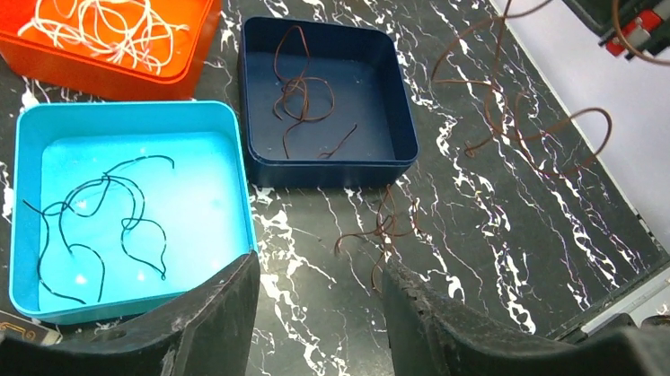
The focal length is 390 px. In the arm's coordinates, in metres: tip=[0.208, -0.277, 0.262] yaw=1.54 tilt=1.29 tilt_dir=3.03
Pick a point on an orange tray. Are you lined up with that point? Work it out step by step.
Orange tray: at (65, 67)
Spot straight below the gripper: (249, 334)
Gap right in the picture ≈ -0.200 m
Gap up in the picture ≈ 0.238 m
Picture right, in the arm's axes = (cos(yaw), sin(yaw)) = (cos(1.54), sin(1.54)) = (0.031, 1.000)
Picture up, in the arm's axes = (-sin(yaw), cos(yaw)) = (-1.000, 0.031)
Move = gap right × picture right + gap up × picture up = -0.200 × (0.031, 1.000) + 0.238 × (-1.000, 0.031) = (-0.244, -0.193) m
Goal = tip + move = (0.208, -0.277) + (-0.244, -0.193) = (-0.036, -0.470) m
Distance to move = √((-0.244)² + (-0.193)²) = 0.311 m
Lined up (within 0.02 m)? 0.311 ≥ 0.02, so no
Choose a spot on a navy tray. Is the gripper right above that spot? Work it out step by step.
Navy tray: at (353, 60)
Spot straight below the gripper: (249, 334)
Gap right in the picture ≈ 0.107 m
Gap up in the picture ≈ 0.352 m
Picture right, in the arm's axes = (cos(yaw), sin(yaw)) = (cos(1.54), sin(1.54)) = (0.031, 1.000)
Picture up, in the arm's axes = (-sin(yaw), cos(yaw)) = (-1.000, 0.031)
Move = gap right × picture right + gap up × picture up = 0.107 × (0.031, 1.000) + 0.352 × (-1.000, 0.031) = (-0.349, 0.118) m
Goal = tip + move = (0.208, -0.277) + (-0.349, 0.118) = (-0.141, -0.159) m
Distance to move = √((-0.349)² + 0.118²) = 0.368 m
Lined up (within 0.02 m)? 0.368 ≥ 0.02, so no
